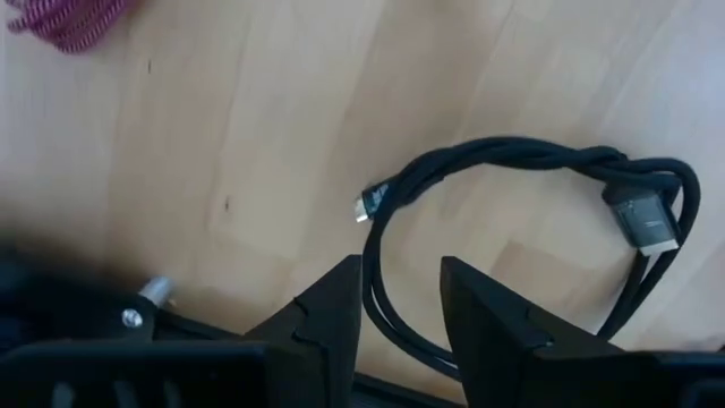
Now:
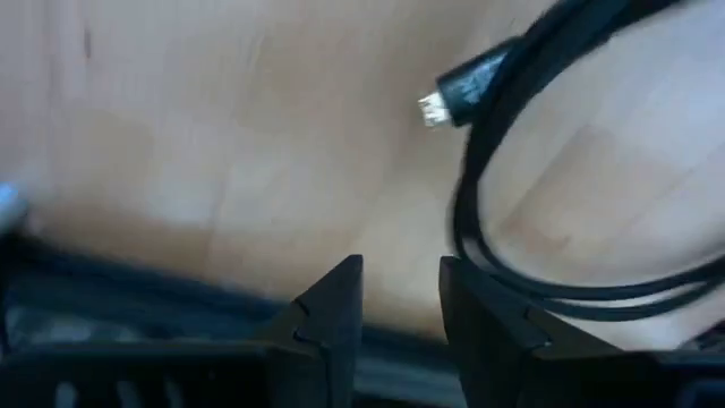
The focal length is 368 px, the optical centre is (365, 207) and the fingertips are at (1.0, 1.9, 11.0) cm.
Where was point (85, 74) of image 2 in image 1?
[225, 220]
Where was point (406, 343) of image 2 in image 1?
[411, 400]
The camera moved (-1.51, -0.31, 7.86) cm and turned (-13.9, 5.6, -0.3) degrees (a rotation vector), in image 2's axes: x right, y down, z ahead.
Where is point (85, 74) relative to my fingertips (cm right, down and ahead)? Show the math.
In image 1: (225, 220)
Lens distortion: small
With the camera's turn undone = (225, 220) rotated by (13.9, -5.6, 0.3) degrees = (178, 127)
Parallax in x = 178 − 85 = 93 px
Pixels from centre = 178 − 365 = -187 px
Depth = (focal length × move right − pixels from centre × move ahead) / parallax = (368 × (-1.51) − (-187) × 7.86) / 93 = (-555.68 − (-1469.82)) / 93 = 914.14 / 93 = 9.8 cm
Right of the camera = (x − centre x) × depth / focal length = (85 − 365) × 9.8 / 368 = -7.5 cm
Down from the camera = (y − centre y) × depth / focal length = (74 − 207) × 9.8 / 368 = -3.5 cm
Offset = (right, down, depth) − fingertips = (-7.5, -3.5, 9.8) − (1.0, 1.9, 11.0) = (-8.5, -5.4, -1.2) cm
Between the fingers? no
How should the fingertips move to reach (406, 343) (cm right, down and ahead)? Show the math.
In image 1: (411, 400)
Lens distortion: small
With the camera's turn undone = (411, 400) rotated by (13.9, -5.6, 0.3) degrees = (372, 296)
Parallax in y = 296 − 343 = -47 px
Pixels from centre = 296 − 207 = 89 px
Depth = (focal length × move down − pixels from centre × move ahead) / parallax = (368 × (-0.31) − 89 × 7.86) / (-47) = (-114.08 − 699.54) / (-47) = -813.62 / (-47) = 17.3 cm
Right of the camera = (x − centre x) × depth / focal length = (406 − 365) × 17.3 / 368 = 1.9 cm
Down from the camera = (y − centre y) × depth / focal length = (343 − 207) × 17.3 / 368 = 6.4 cm
Offset = (right, down, depth) − fingertips = (1.9, 6.4, 17.3) − (1.0, 1.9, 11.0) = (0.9, 4.5, 6.3) cm
Between the fingers? no
